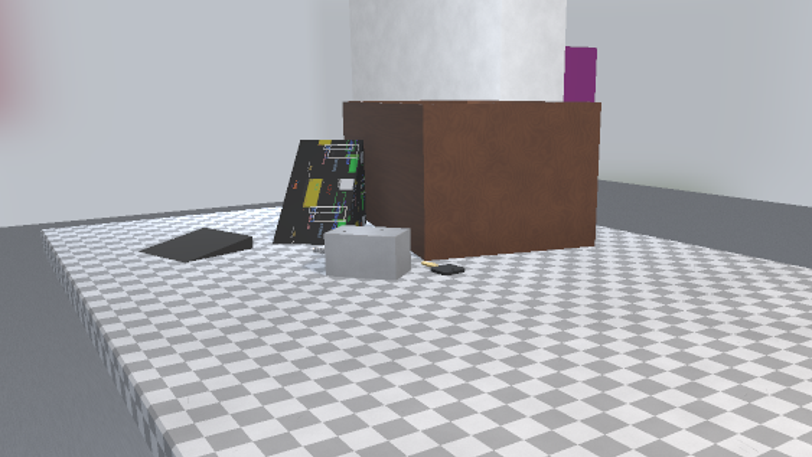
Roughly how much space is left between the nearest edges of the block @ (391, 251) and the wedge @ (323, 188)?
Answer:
9.5 centimetres
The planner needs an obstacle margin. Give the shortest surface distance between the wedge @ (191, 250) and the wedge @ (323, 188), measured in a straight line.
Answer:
2.6 centimetres
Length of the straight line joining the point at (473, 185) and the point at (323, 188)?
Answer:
21.1 centimetres
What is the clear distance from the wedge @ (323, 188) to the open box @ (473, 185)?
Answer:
0.6 centimetres
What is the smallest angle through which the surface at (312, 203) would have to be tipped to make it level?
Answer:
39 degrees
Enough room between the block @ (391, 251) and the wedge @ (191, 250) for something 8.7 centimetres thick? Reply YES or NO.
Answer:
YES
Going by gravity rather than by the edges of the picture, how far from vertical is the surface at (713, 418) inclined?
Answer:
90 degrees
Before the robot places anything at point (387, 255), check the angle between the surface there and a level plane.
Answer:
90 degrees
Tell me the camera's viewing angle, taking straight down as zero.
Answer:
79 degrees
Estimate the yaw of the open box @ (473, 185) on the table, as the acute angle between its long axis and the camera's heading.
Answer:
16 degrees
